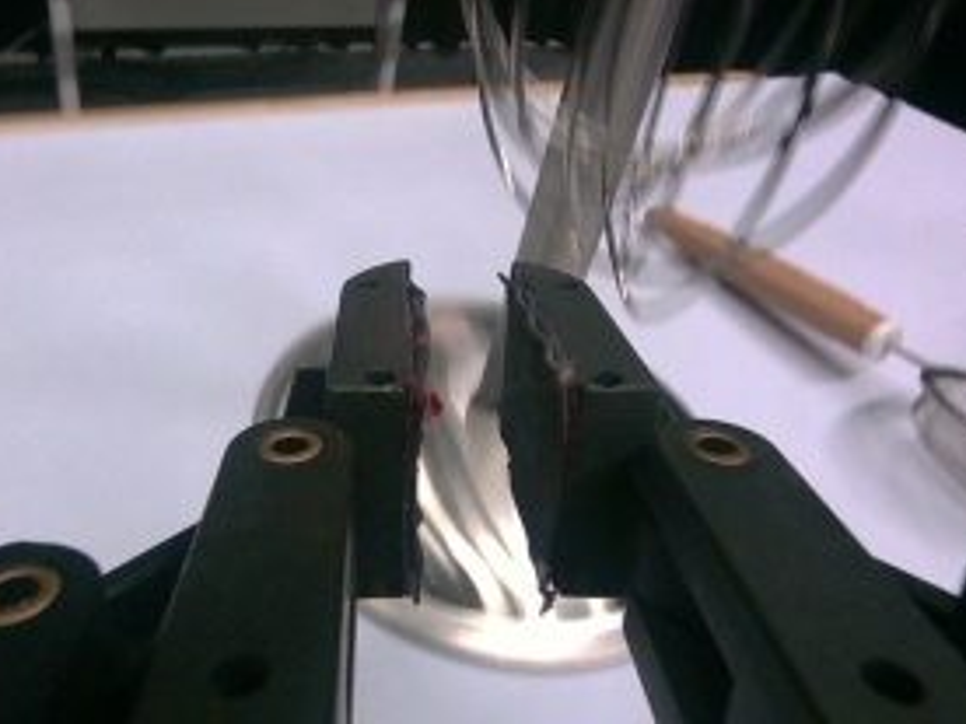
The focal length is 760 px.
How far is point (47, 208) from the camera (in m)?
0.310
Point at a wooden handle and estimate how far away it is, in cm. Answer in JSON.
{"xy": [761, 278], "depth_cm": 31.0}
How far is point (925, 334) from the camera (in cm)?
33.1
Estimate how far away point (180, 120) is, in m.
0.393
